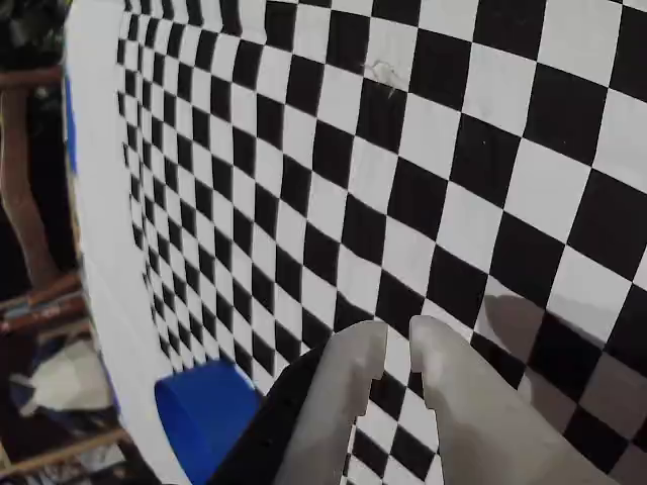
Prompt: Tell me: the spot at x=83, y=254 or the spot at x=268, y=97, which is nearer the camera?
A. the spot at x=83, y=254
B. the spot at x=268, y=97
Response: B.

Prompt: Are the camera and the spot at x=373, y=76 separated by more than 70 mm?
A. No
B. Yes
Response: B.

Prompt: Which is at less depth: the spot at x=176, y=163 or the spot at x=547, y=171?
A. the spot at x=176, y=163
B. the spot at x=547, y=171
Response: B.

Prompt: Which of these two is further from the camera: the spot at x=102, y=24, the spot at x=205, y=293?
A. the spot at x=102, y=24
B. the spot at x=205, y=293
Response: A.

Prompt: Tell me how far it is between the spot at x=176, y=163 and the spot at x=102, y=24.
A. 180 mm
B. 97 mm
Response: A.

